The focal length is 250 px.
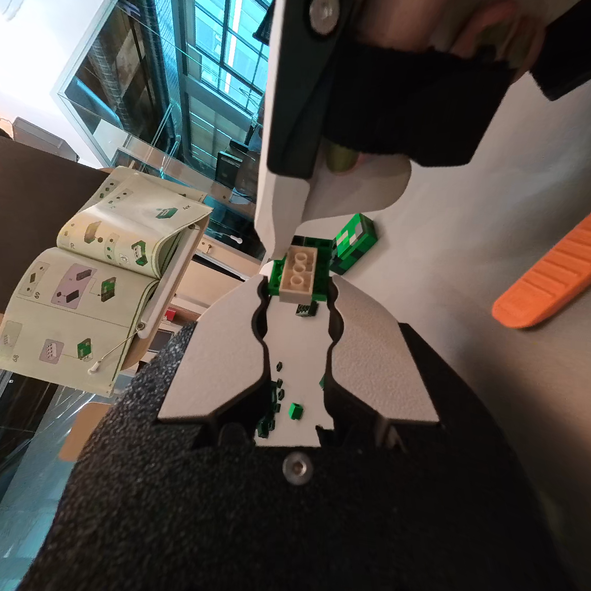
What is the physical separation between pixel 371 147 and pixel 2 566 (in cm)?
589.7

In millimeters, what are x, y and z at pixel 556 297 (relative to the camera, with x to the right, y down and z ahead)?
(89, 1, 85)

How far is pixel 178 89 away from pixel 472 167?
20.740ft

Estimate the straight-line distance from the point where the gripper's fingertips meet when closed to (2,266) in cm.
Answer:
51.1

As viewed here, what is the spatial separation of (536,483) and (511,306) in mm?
58

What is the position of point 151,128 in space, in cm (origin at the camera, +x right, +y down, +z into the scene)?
(-266.5, -309.9, 460.2)

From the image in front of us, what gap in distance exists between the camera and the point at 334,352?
0.080m

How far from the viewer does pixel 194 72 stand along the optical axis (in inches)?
185.76

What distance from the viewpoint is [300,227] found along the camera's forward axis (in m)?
0.442

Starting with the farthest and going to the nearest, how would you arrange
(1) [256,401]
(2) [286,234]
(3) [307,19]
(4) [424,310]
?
(4) [424,310] > (2) [286,234] > (1) [256,401] > (3) [307,19]

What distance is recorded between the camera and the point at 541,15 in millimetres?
70

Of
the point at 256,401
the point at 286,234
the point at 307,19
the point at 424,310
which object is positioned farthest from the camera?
the point at 424,310

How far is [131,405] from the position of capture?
6.4 centimetres

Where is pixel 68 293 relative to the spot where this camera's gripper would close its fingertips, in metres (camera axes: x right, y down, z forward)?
(-0.339, 0.006, 0.226)

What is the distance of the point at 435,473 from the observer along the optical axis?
4.9 centimetres

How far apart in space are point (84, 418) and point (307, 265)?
199.0 centimetres

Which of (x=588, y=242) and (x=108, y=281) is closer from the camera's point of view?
(x=588, y=242)

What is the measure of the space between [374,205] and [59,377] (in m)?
0.484

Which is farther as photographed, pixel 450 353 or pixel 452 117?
pixel 450 353

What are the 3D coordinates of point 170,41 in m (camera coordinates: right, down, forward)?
(-1.942, -3.939, 3.839)

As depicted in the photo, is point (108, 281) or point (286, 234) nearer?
point (286, 234)

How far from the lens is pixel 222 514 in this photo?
4.3 cm

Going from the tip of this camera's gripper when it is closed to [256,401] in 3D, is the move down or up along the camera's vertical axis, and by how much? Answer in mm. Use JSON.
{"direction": "down", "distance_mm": 40}

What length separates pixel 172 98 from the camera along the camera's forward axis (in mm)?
4717

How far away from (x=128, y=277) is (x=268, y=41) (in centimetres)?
127.1

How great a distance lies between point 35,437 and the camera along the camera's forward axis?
329.1 cm

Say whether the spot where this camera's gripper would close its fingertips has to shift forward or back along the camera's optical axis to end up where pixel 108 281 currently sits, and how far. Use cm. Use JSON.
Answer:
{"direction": "forward", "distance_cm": 23.8}
